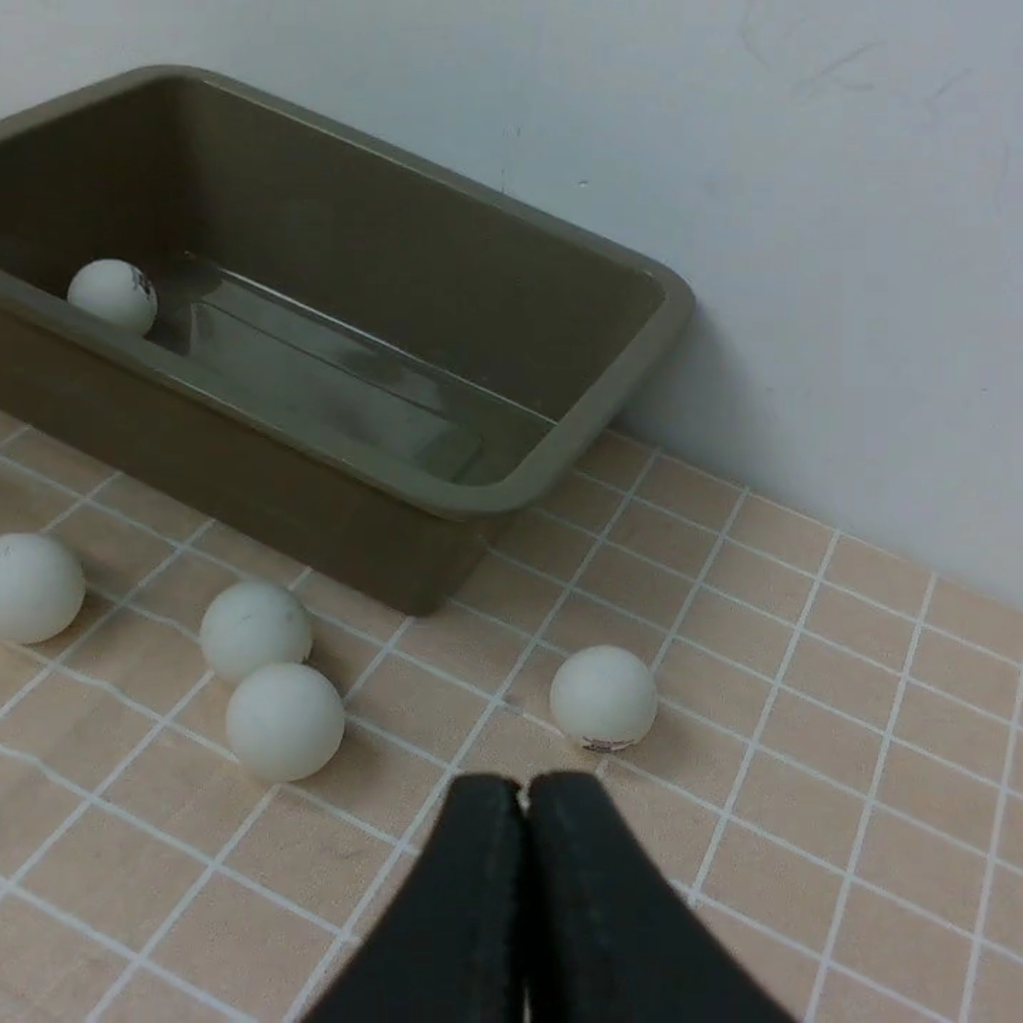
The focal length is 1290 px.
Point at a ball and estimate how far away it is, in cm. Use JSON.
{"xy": [289, 701], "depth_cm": 42.8}
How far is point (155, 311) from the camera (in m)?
0.609
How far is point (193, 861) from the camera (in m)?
0.418
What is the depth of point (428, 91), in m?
0.615
